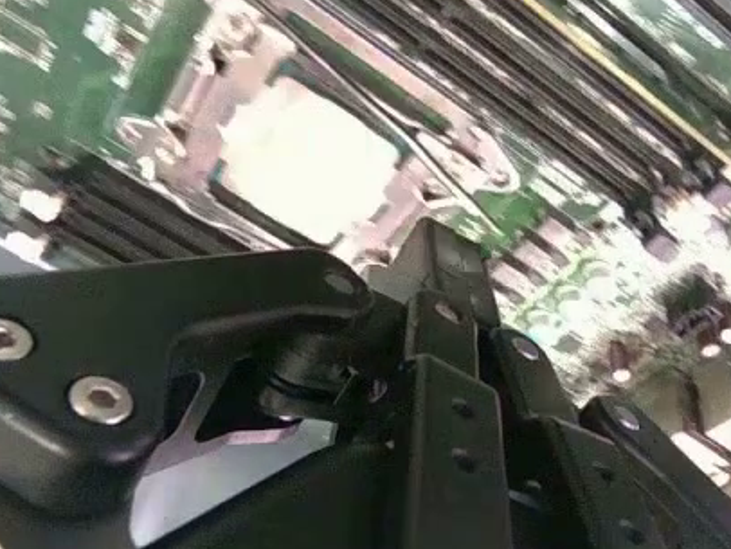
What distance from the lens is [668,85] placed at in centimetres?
17.5

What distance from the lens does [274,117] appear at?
197mm

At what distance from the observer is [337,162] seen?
0.663 feet

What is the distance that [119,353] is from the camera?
8.1 centimetres

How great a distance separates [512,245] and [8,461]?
0.169 meters

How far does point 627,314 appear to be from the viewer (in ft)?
0.747

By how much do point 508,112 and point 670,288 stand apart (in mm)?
79

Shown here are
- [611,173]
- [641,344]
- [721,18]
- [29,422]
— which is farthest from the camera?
[641,344]

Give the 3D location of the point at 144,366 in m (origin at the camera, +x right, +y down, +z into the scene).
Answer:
(-0.025, 0.010, 0.081)

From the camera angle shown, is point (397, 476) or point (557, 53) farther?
point (557, 53)

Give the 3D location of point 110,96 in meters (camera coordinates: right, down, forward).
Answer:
(-0.074, -0.052, 0.211)

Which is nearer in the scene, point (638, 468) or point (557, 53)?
point (638, 468)

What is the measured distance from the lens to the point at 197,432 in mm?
101

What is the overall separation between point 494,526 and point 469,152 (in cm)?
13.9

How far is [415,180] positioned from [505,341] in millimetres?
84

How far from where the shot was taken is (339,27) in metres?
0.184

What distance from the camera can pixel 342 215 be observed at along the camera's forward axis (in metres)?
0.214

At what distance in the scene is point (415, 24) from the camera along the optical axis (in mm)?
179

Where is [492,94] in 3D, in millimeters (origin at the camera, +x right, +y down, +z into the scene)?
(33, -47, 185)

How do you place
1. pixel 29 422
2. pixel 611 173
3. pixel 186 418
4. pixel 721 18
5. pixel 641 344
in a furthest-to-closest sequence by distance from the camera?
1. pixel 641 344
2. pixel 611 173
3. pixel 721 18
4. pixel 186 418
5. pixel 29 422

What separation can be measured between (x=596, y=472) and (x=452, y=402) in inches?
0.82

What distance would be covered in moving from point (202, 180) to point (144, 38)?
4.2 cm
